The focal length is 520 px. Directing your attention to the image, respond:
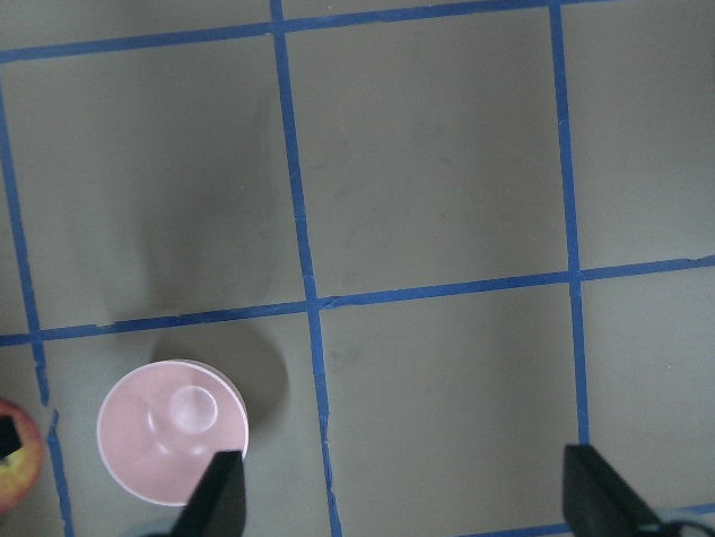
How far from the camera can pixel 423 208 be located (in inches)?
17.96

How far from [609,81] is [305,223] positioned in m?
0.288

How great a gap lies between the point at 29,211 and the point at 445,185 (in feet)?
1.169

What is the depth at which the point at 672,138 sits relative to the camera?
0.455m

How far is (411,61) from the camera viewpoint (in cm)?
44.4

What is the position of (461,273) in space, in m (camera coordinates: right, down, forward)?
(0.092, 0.004, 0.462)

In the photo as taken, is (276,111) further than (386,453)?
No

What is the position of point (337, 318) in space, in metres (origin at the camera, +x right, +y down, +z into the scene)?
(-0.018, 0.044, 0.463)

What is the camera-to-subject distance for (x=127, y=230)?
0.451 meters

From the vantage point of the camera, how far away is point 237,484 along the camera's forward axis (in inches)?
5.46

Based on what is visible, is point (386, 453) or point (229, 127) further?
point (386, 453)

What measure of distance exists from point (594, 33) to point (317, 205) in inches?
10.93

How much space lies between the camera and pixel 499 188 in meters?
0.456

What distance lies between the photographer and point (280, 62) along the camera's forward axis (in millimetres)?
441

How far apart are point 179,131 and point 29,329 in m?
0.216

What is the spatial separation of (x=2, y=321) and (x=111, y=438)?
14.6cm

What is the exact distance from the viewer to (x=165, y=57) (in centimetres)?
43.8

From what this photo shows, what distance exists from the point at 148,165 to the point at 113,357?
171 mm

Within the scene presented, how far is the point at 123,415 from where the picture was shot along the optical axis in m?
0.442

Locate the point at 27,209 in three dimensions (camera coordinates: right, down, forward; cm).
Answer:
(-28.1, -5.0, 44.7)
